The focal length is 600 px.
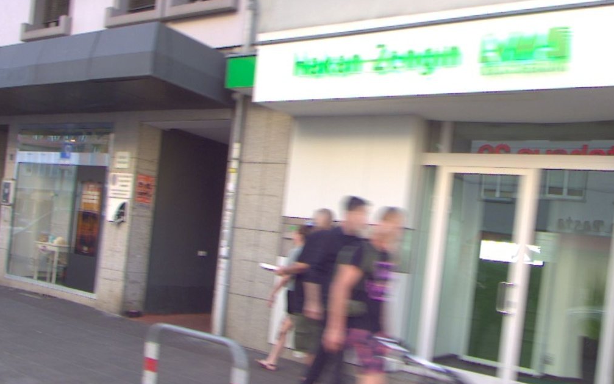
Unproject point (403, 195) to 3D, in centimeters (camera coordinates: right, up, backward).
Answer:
(111, -4, -684)

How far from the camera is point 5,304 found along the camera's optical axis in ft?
32.4

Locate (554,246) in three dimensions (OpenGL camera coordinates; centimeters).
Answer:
(259, -54, -604)

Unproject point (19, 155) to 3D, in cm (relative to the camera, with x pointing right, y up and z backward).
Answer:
(-532, 60, -1209)

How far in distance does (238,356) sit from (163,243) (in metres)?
3.41

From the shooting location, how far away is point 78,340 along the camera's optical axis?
7718 millimetres

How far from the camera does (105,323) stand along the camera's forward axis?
915cm

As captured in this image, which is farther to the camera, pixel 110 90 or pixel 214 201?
pixel 214 201

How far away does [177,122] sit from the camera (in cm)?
946

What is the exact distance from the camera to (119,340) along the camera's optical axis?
314 inches

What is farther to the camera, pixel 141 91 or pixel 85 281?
pixel 85 281

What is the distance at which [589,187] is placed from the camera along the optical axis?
7149 millimetres

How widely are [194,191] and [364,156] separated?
4440 millimetres

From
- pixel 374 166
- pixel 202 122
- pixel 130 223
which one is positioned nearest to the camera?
pixel 374 166

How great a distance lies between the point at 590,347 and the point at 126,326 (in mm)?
6456

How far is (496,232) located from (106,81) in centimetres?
540

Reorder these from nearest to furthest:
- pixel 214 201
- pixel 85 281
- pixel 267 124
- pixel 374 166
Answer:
pixel 374 166, pixel 267 124, pixel 85 281, pixel 214 201

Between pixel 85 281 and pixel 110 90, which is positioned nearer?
pixel 110 90

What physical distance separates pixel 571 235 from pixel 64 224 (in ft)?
30.1

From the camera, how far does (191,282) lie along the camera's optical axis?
10.8 m

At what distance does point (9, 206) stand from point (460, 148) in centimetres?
868

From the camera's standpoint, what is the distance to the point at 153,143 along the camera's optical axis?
10158mm

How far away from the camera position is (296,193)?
782cm
